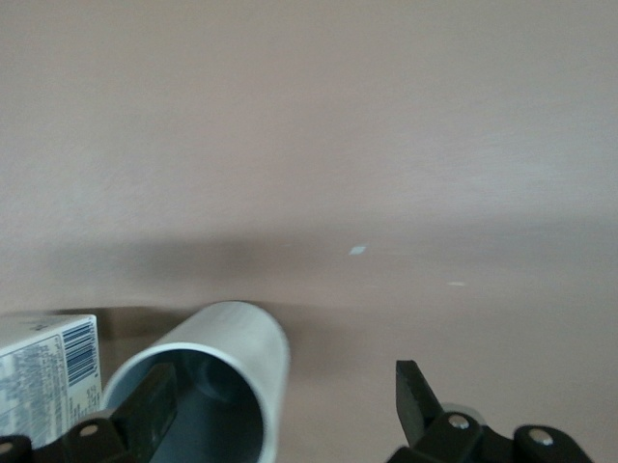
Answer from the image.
Seen from the camera, the point at (546, 376) lies at a depth of 0.253 meters.
Seen from the camera, the point at (370, 170) lies at a depth of 0.250 meters.
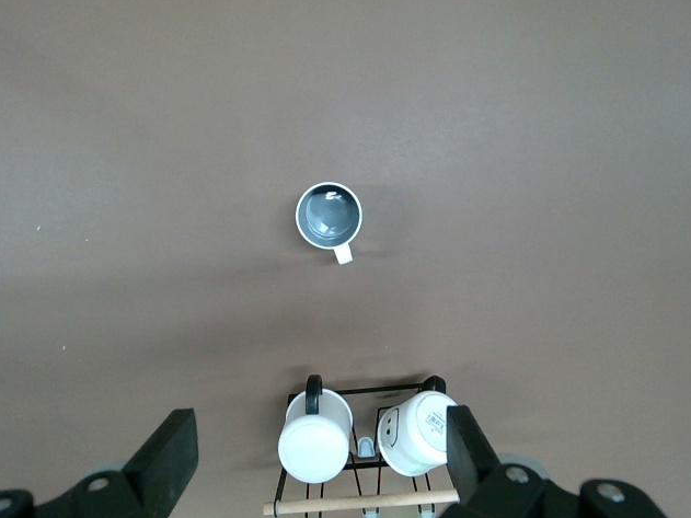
Seen from the camera, the point at (50, 415) lies at a depth of 0.672 meters.
Seen from the camera, the point at (428, 458) lies at a depth of 0.479 meters.
